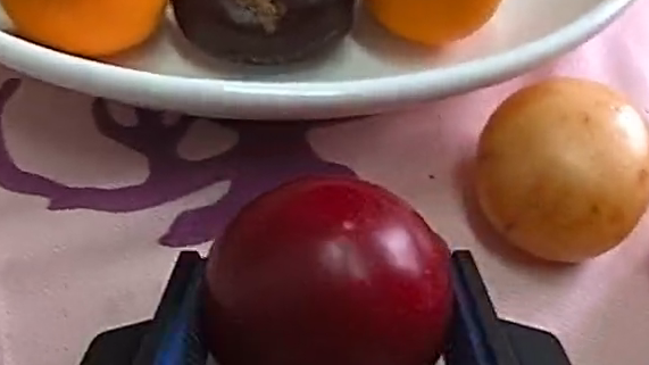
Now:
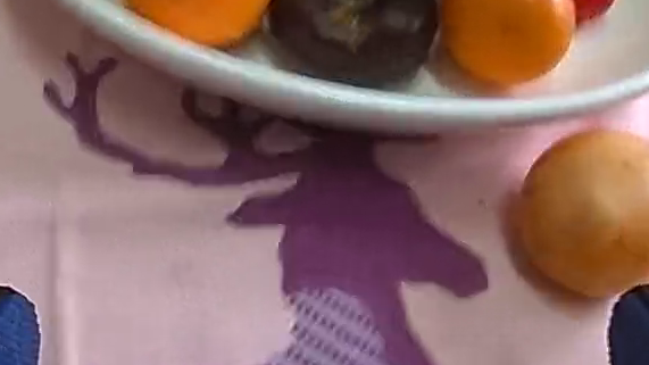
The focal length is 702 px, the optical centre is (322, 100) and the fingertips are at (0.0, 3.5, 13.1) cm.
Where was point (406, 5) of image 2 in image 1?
out of view
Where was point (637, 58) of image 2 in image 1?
out of view
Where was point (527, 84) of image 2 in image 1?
[465, 40]
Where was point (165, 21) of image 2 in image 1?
[57, 34]
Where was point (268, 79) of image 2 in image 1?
[179, 81]
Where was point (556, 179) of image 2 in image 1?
[511, 143]
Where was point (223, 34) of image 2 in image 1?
[123, 38]
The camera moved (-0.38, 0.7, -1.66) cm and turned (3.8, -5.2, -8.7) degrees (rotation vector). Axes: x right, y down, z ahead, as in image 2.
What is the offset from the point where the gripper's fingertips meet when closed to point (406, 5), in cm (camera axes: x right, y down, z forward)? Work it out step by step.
Match in image 1: out of view, so can't triangulate
Depth: about 17.7 cm
Right of the camera = (x - centre x) * depth / focal length = (406 - 322) * 17.7 / 702 = 2.1 cm
Down from the camera = (y - centre y) * depth / focal length = (5 - 100) * 17.7 / 702 = -2.4 cm
Offset = (right, down, depth) - fingertips = (2.1, -2.4, 17.7) - (0.0, 3.5, 13.1) = (2.1, -5.9, 4.6) cm
Would closing now pinch that exact spot? no
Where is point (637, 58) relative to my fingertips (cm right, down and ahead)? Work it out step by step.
Match in image 1: out of view, so can't triangulate
Depth: about 19.1 cm
Right of the camera: about 9.2 cm
Down from the camera: about -1.2 cm
Offset = (right, down, depth) - fingertips = (9.2, -1.2, 19.1) - (0.0, 3.5, 13.1) = (9.2, -4.7, 6.0) cm
Would closing now pinch that exact spot? no
